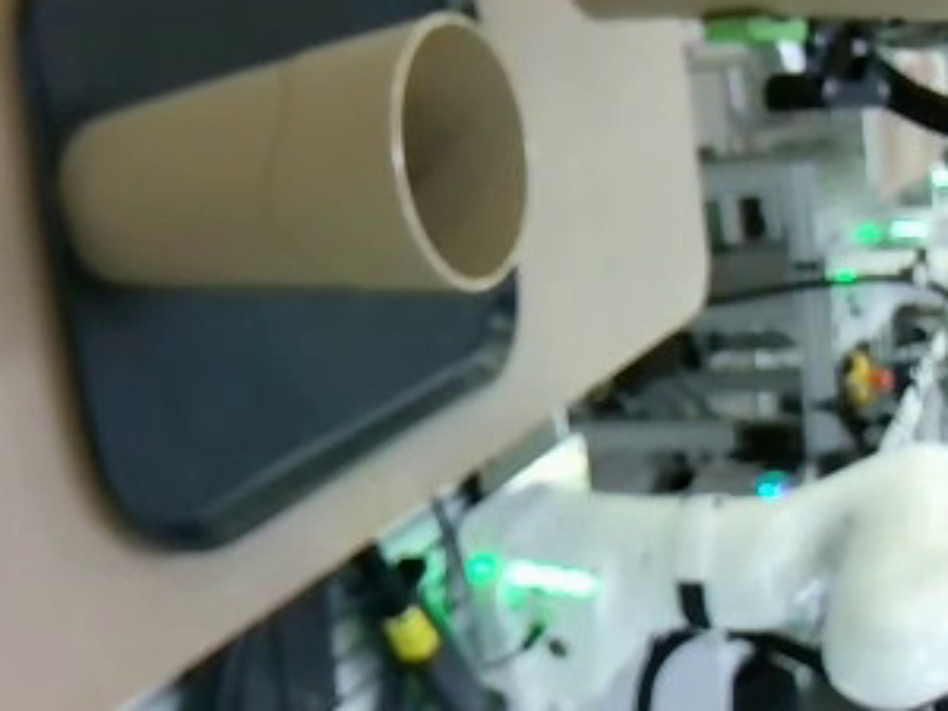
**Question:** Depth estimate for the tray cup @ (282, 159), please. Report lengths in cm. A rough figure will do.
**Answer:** 34cm

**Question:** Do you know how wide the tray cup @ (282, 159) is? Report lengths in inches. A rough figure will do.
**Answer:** 3in

